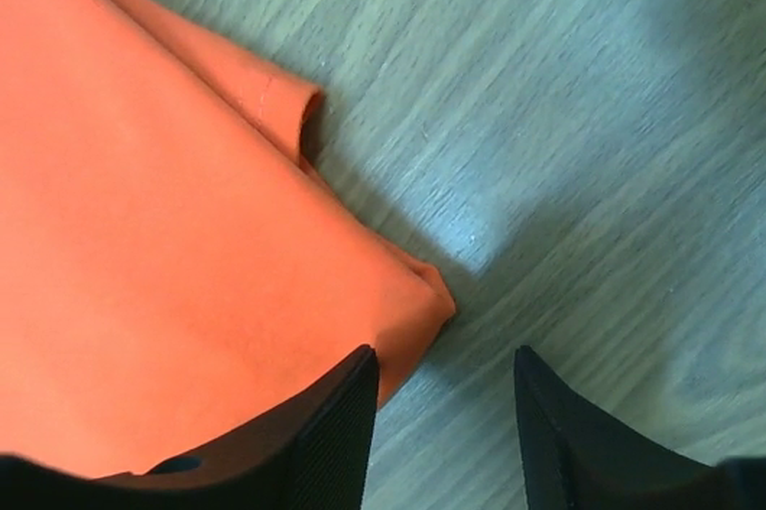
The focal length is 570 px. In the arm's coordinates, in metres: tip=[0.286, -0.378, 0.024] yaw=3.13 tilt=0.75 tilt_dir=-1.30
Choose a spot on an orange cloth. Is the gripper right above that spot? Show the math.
Orange cloth: pixel (188, 275)
Going straight down, the gripper lands at: (452, 343)
Error right in the picture ≈ -0.069 m
Error up in the picture ≈ 0.020 m
Picture right, in the arm's axes = (cos(yaw), sin(yaw)) = (cos(3.13), sin(3.13)) = (-1.000, 0.012)
Picture up, in the arm's axes = (-sin(yaw), cos(yaw)) = (-0.012, -1.000)
Move = error right × picture right + error up × picture up = -0.069 × (-1.000, 0.012) + 0.020 × (-0.012, -1.000) = (0.069, -0.021) m
Target = tip + move = (0.286, -0.378) + (0.069, -0.021) = (0.355, -0.399) m
Length of the move = √(0.069² + (-0.021)²) = 0.072 m
Lined up (within 0.02 m)? 0.072 ≥ 0.02, so no
